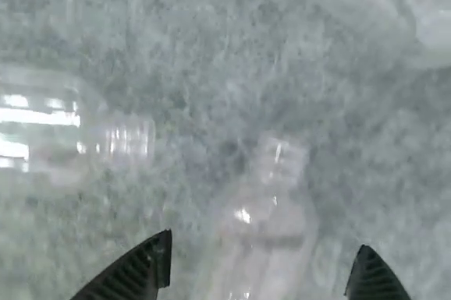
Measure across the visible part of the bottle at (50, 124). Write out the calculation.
Real size ≈ 5.1 cm
Edges: (45, 190), (55, 71)
Size in the image = √((55 - 45)² + (190 - 71)²) = 119 px
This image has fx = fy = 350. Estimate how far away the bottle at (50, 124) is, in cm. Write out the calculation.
Depth = focal length · real size / size in the image = 350 · 5.1 / 119 = 15.0 cm
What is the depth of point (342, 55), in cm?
13.7
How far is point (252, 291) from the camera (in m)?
0.178
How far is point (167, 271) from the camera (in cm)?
12.4
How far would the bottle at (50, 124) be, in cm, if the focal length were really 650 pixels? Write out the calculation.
Depth = focal length · real size / size in the image = 650 · 5.1 / 119 = 27.9 cm
